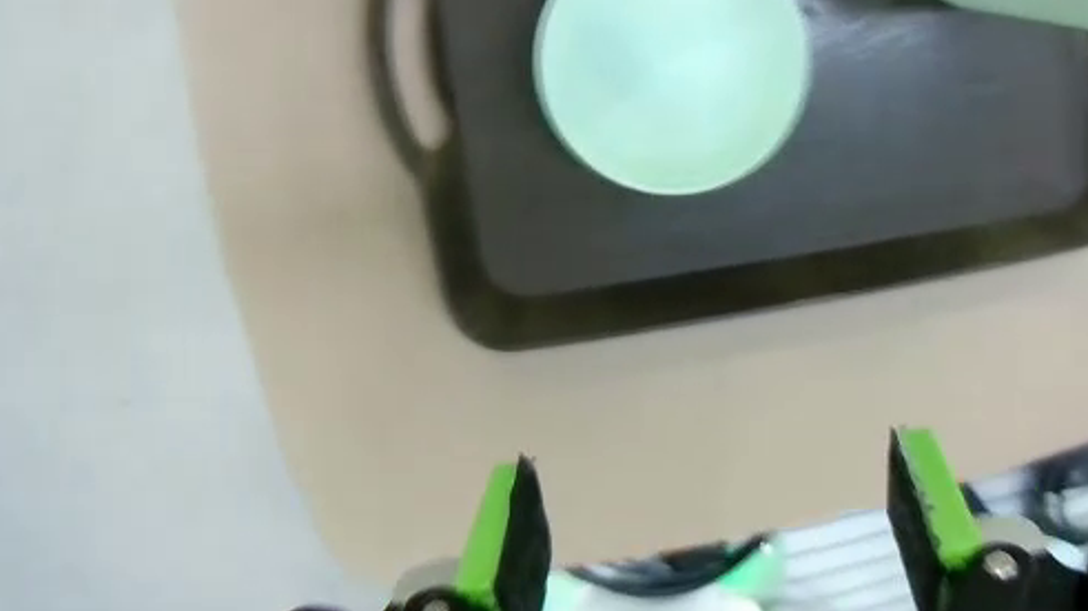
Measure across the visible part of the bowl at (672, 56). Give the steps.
True span ≈ 13.2 cm
Edge pixels: (532, 59), (812, 59)
Span in the image = 812 − 532 = 280 px
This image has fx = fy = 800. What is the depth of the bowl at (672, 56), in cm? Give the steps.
Depth = focal length × true span / span in the image = 800 × 13.2 / 280 = 37.7 cm
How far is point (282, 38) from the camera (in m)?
0.343
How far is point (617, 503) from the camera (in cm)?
45.2
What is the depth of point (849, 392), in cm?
48.3
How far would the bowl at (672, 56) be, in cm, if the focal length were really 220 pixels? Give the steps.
Depth = focal length × true span / span in the image = 220 × 13.2 / 280 = 10.4 cm
